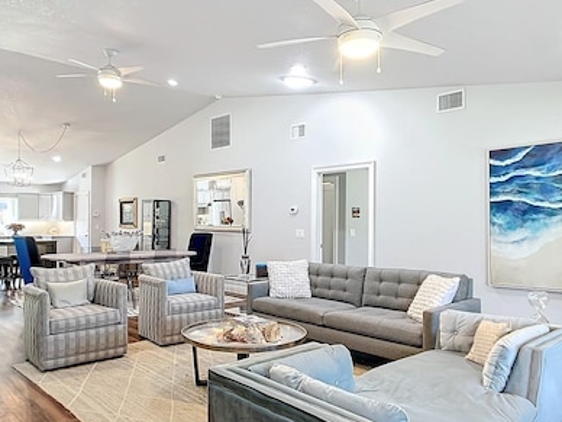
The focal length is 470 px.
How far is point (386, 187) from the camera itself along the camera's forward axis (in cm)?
636

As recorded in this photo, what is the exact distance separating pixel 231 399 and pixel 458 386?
4.35ft

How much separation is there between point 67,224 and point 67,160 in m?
2.59

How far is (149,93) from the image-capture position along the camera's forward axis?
8132mm

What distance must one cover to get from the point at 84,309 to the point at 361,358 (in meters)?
2.75

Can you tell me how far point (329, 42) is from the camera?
430 centimetres

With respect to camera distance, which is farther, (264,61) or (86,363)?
(264,61)

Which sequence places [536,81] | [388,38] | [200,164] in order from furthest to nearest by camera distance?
[200,164] > [536,81] > [388,38]

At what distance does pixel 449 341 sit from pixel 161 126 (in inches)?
315

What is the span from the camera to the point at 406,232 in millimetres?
6151

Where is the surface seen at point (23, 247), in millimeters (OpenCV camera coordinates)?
(-4213, 591, 7517)

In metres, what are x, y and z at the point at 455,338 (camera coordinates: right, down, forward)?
(1.24, 0.91, 3.45)

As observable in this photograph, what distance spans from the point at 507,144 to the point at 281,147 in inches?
138

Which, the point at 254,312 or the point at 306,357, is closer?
the point at 306,357

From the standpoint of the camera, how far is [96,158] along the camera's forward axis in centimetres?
1179

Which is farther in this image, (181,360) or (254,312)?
(254,312)

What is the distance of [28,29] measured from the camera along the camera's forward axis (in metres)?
4.53

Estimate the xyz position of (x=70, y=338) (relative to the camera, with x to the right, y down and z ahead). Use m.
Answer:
(-1.94, 1.17, 4.24)

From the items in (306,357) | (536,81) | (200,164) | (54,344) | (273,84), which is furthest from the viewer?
(200,164)

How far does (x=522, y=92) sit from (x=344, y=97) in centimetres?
240

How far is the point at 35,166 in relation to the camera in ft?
38.6

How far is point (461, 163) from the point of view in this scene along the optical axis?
570cm

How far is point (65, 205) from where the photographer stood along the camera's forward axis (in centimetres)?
1384
